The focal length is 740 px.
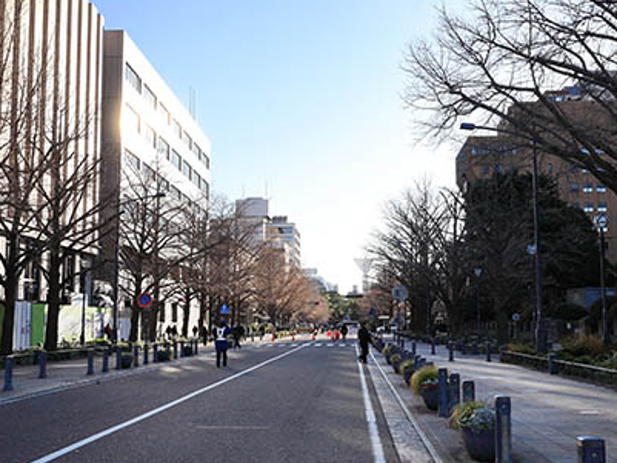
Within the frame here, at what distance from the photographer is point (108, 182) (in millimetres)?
41767

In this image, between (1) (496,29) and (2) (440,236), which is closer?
(1) (496,29)

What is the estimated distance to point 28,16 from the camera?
41.0 metres

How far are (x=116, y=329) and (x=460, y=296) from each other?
27.1 meters

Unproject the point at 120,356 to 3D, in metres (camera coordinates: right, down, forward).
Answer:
(-6.63, 4.42, 26.59)

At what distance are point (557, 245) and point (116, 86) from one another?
113ft

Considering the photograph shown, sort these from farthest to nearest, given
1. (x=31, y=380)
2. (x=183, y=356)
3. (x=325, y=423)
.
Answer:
1. (x=183, y=356)
2. (x=31, y=380)
3. (x=325, y=423)

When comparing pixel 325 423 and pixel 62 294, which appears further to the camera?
pixel 62 294

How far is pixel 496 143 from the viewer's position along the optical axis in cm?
2195

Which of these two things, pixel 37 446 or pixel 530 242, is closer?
pixel 37 446

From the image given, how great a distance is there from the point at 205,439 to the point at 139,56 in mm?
56826

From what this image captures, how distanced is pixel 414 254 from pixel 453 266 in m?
6.58

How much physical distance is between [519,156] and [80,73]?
34.0m

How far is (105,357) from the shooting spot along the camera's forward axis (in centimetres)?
2524

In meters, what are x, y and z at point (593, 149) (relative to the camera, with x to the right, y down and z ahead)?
(6.75, -1.94, 17.29)

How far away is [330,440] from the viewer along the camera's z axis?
10.5 m

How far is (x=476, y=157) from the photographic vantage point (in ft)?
65.4

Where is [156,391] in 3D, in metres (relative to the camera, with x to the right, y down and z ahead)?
(-3.70, 3.90, 18.23)

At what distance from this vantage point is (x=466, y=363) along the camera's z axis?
30.0m

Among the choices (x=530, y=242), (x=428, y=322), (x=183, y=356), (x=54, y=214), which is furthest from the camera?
(x=428, y=322)

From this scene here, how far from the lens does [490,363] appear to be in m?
30.1

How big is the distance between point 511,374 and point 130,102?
43300mm

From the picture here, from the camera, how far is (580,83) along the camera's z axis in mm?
17496
